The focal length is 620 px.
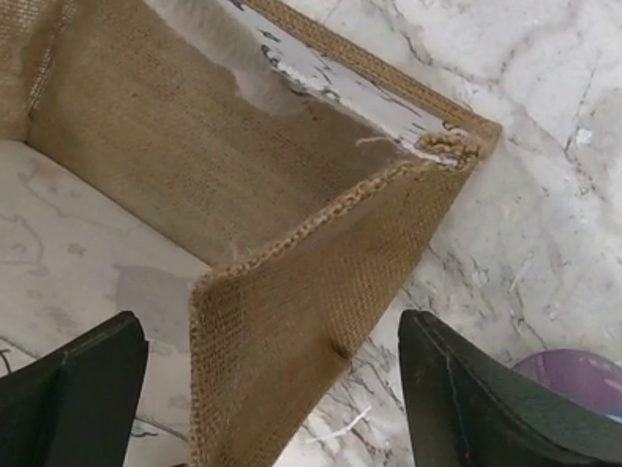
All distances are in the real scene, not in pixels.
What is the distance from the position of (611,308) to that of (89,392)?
23.0cm

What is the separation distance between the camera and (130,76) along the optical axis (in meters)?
0.31

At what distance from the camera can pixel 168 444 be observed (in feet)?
0.58

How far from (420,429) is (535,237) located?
166 mm

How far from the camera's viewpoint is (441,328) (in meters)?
0.13

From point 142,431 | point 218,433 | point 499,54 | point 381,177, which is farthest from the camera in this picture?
point 499,54

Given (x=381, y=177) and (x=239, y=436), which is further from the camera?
(x=239, y=436)

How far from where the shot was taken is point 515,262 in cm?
27.4

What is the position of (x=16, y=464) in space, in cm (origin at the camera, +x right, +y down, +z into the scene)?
(-3.9, 3.1, 8.1)

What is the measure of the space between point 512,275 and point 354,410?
0.330ft

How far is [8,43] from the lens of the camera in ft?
0.89

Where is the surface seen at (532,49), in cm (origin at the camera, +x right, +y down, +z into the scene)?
(9.3, -7.7, 26.2)

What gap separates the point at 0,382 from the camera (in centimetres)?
9.7

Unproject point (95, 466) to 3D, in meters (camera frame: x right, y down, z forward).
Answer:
(-0.040, 0.043, 0.111)

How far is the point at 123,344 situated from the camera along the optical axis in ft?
0.43

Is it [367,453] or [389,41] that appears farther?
[367,453]

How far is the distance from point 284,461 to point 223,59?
0.807 feet

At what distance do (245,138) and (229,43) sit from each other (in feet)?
0.59

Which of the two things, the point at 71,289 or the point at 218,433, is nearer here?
the point at 218,433

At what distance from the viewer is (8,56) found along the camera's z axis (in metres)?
0.27

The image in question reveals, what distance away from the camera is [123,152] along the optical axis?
0.32 m

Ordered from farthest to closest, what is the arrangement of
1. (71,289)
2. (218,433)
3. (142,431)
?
(71,289) > (142,431) > (218,433)
